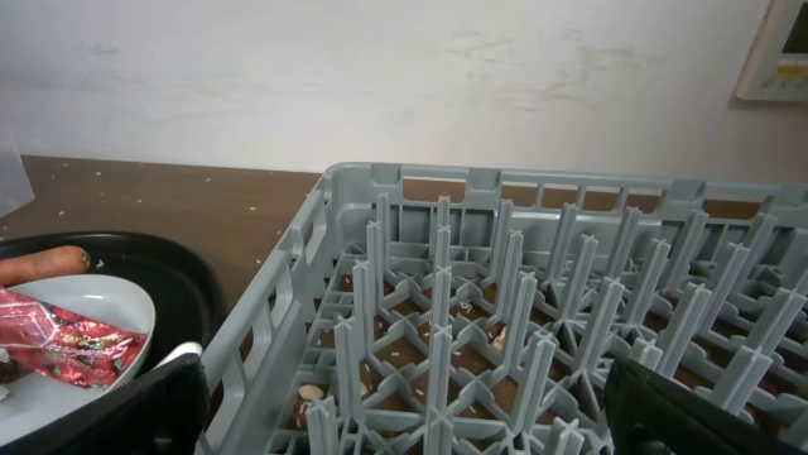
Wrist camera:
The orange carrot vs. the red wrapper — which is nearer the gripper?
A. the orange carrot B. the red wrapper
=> B. the red wrapper
